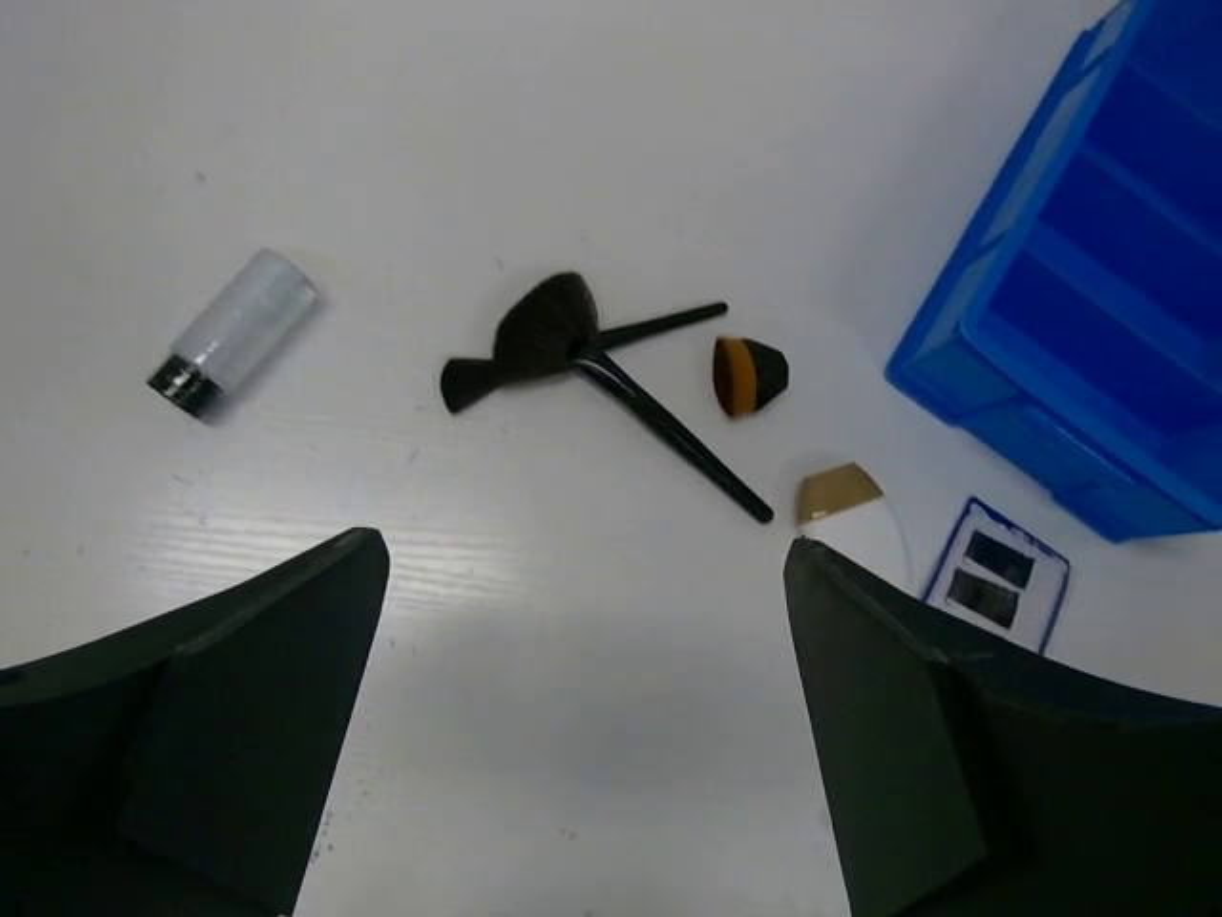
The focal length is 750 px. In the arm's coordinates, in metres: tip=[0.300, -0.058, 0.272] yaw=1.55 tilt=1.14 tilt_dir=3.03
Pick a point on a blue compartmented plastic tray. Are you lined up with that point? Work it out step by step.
Blue compartmented plastic tray: pixel (1062, 339)
Going straight down, the gripper lands at: (505, 615)
Error right in the picture ≈ 0.340 m
Error up in the picture ≈ 0.174 m
Picture right, in the arm's axes = (cos(yaw), sin(yaw)) = (cos(1.55), sin(1.55)) = (0.021, 1.000)
Picture up, in the arm's axes = (-sin(yaw), cos(yaw)) = (-1.000, 0.021)
Move = error right * picture right + error up * picture up = 0.340 * (0.021, 1.000) + 0.174 * (-1.000, 0.021) = (-0.167, 0.344) m
Goal = tip + move = (0.300, -0.058) + (-0.167, 0.344) = (0.133, 0.286) m
Distance to move = sqrt((-0.167)^2 + 0.344^2) = 0.382 m
Lined up (within 0.02 m)? 0.382 >= 0.02, so no
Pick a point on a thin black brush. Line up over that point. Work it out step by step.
Thin black brush: pixel (468, 381)
Going straight down, the gripper lands at: (505, 615)
Error right in the picture ≈ -0.026 m
Error up in the picture ≈ 0.122 m
Picture right, in the arm's axes = (cos(yaw), sin(yaw)) = (cos(1.55), sin(1.55)) = (0.021, 1.000)
Picture up, in the arm's axes = (-sin(yaw), cos(yaw)) = (-1.000, 0.021)
Move = error right * picture right + error up * picture up = -0.026 * (0.021, 1.000) + 0.122 * (-1.000, 0.021) = (-0.123, -0.023) m
Goal = tip + move = (0.300, -0.058) + (-0.123, -0.023) = (0.177, -0.081) m
Distance to move = sqrt((-0.123)^2 + (-0.023)^2) = 0.125 m
Already lined up (within 0.02 m)? 0.125 >= 0.02, so no
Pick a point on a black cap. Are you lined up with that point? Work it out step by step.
Black cap: pixel (180, 381)
Going straight down, the gripper lands at: (505, 615)
Error right in the picture ≈ -0.162 m
Error up in the picture ≈ 0.106 m
Picture right, in the arm's axes = (cos(yaw), sin(yaw)) = (cos(1.55), sin(1.55)) = (0.021, 1.000)
Picture up, in the arm's axes = (-sin(yaw), cos(yaw)) = (-1.000, 0.021)
Move = error right * picture right + error up * picture up = -0.162 * (0.021, 1.000) + 0.106 * (-1.000, 0.021) = (-0.109, -0.160) m
Goal = tip + move = (0.300, -0.058) + (-0.109, -0.160) = (0.191, -0.218) m
Distance to move = sqrt((-0.109)^2 + (-0.160)^2) = 0.194 m
Lined up (within 0.02 m)? 0.194 >= 0.02, so no
